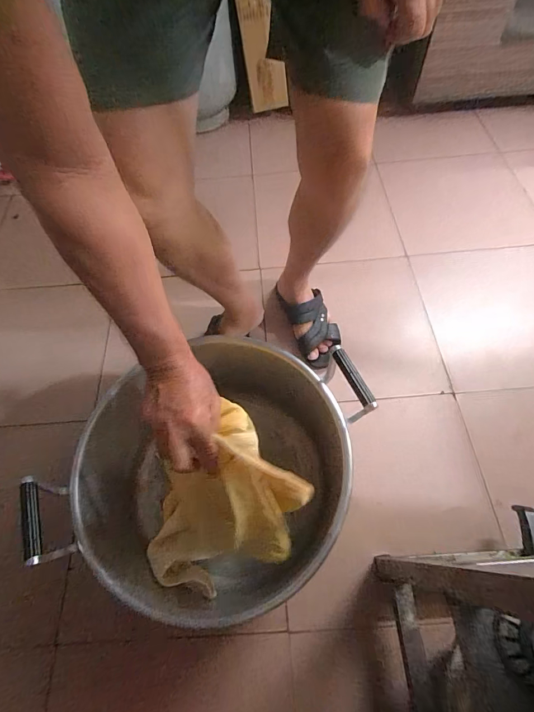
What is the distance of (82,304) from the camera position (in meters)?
1.223

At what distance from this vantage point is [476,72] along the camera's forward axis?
1.204 m

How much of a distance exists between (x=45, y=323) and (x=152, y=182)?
907 millimetres

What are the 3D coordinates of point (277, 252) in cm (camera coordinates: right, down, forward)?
(4.1, -40.6, 141.2)

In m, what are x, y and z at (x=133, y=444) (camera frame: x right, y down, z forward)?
(-0.272, 0.181, 0.735)

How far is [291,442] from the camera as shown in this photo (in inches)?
28.89

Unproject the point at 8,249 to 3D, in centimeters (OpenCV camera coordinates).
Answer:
(-79.5, -32.7, 109.3)

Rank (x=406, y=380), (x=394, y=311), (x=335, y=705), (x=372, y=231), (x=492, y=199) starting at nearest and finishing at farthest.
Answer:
(x=335, y=705) → (x=406, y=380) → (x=394, y=311) → (x=372, y=231) → (x=492, y=199)

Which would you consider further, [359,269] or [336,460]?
[359,269]

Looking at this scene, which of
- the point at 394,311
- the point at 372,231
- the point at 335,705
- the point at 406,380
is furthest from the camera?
the point at 372,231

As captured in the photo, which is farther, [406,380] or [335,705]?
[406,380]

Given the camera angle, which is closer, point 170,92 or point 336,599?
point 170,92

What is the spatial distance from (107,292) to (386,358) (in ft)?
2.211

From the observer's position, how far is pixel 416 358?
0.854 metres

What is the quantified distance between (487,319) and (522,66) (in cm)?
86.8

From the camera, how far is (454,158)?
1.275 meters

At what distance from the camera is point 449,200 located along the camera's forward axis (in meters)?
1.265

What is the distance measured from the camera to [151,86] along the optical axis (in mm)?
420

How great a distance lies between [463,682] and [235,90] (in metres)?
1.601

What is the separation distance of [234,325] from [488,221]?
0.954m

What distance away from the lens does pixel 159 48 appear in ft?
1.331

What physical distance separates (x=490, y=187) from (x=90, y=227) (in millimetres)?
1337

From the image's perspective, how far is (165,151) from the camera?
1.424ft
